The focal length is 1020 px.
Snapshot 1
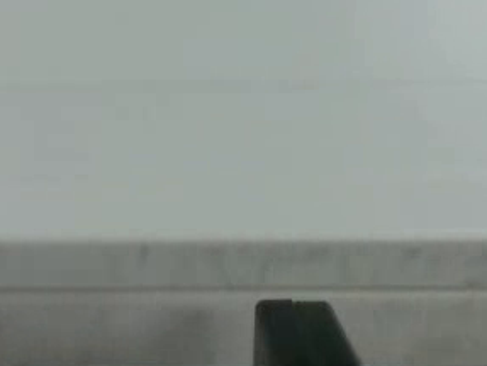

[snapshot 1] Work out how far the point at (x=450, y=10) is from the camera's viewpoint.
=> 26.0 cm
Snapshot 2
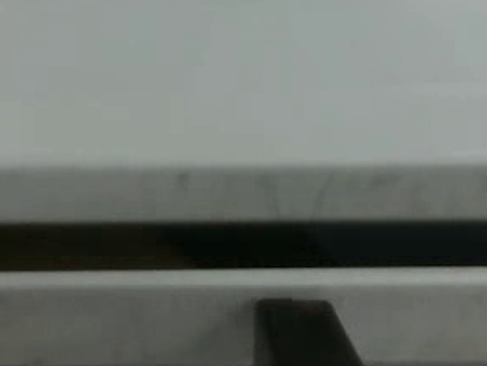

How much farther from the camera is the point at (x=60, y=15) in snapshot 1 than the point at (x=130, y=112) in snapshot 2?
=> 5.8 cm
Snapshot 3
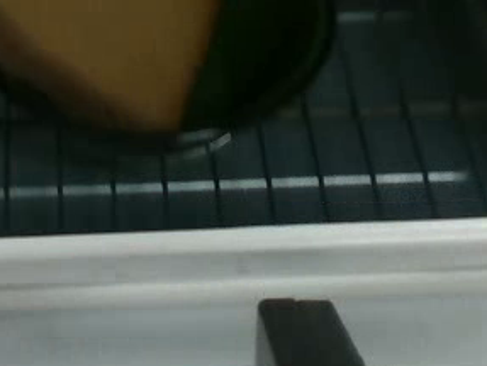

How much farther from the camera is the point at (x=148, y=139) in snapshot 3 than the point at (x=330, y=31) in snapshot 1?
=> 16.7 cm
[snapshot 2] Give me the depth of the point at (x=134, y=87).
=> 19.7 cm
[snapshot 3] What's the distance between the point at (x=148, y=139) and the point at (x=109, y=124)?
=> 1.8 cm
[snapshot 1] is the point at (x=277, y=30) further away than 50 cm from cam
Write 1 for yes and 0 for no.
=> 0
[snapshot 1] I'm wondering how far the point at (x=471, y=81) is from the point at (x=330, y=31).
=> 3.5 cm
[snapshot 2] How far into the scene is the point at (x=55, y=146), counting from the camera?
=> 18.3 cm
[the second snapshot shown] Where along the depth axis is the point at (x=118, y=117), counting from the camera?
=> 19.0 cm
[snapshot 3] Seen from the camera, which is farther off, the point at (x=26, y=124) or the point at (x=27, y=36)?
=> the point at (x=26, y=124)
